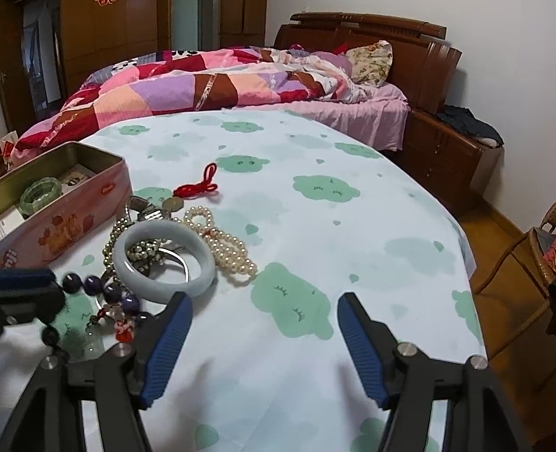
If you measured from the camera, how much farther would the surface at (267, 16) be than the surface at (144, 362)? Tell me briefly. The surface at (267, 16) is farther by 2.721m.
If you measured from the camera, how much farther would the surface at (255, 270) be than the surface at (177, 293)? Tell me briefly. The surface at (255, 270) is farther by 0.081m.
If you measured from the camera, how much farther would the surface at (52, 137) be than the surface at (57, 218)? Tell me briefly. The surface at (52, 137) is farther by 0.490m.
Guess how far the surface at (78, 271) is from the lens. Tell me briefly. Approximately 0.172m.
